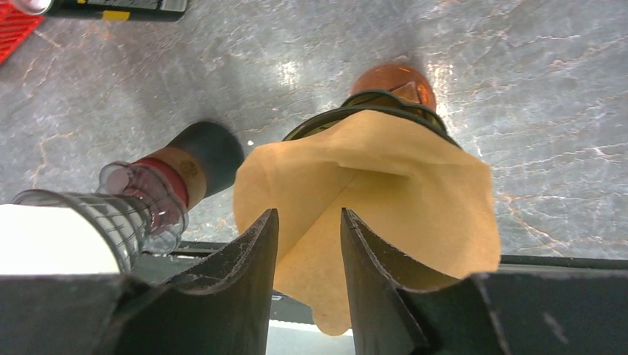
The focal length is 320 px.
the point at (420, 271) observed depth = 7.7 centimeters
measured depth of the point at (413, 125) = 11.5 centimeters
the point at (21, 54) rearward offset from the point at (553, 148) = 12.4 centimeters
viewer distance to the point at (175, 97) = 39.3 centimeters
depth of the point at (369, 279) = 7.8 centimeters
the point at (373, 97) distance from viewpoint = 20.1 centimeters
